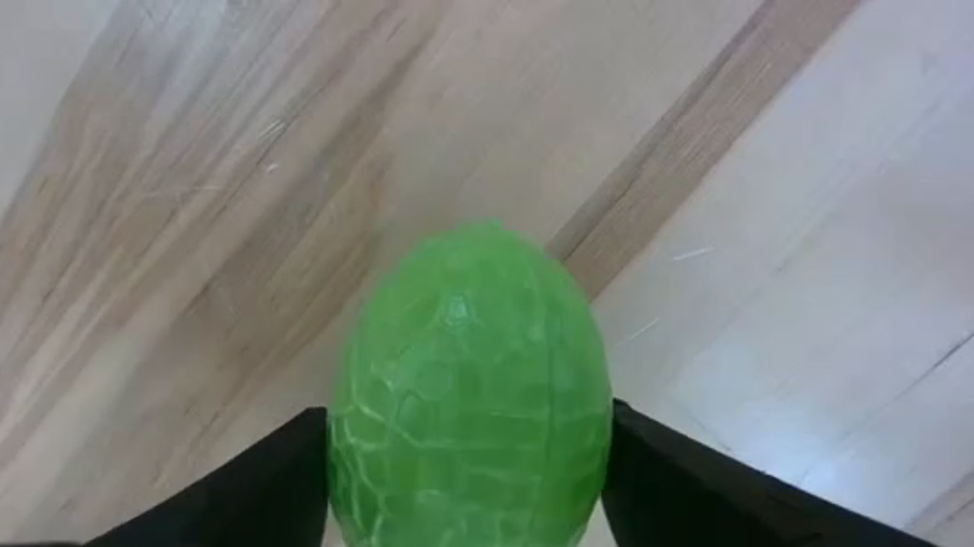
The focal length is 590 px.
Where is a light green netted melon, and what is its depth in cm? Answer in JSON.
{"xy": [468, 425], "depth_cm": 8.2}
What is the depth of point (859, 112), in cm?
11.2
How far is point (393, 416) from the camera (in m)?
0.08
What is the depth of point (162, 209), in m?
0.11
